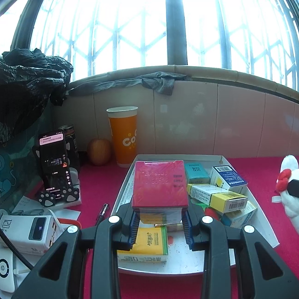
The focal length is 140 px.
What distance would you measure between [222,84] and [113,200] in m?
0.441

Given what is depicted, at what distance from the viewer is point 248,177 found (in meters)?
0.324

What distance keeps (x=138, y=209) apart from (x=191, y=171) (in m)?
0.269

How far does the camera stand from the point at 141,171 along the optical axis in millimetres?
89

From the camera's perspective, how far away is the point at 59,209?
0.246m

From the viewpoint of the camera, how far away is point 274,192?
0.802ft

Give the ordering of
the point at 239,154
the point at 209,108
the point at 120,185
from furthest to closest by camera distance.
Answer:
1. the point at 239,154
2. the point at 209,108
3. the point at 120,185

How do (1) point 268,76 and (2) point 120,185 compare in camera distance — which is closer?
(2) point 120,185

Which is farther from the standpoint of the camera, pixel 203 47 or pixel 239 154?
pixel 203 47

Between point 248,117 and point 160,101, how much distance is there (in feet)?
0.995

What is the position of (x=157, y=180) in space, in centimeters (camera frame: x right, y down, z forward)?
(0.5, 1.8, 8.4)

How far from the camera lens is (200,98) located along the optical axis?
390 mm

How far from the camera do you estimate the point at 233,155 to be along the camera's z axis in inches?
17.37

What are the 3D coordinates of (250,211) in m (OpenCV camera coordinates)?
(0.169, 0.104, 0.178)

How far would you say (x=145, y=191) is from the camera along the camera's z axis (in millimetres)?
80

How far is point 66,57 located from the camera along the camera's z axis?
557 millimetres

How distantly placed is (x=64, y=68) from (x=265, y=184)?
0.698m
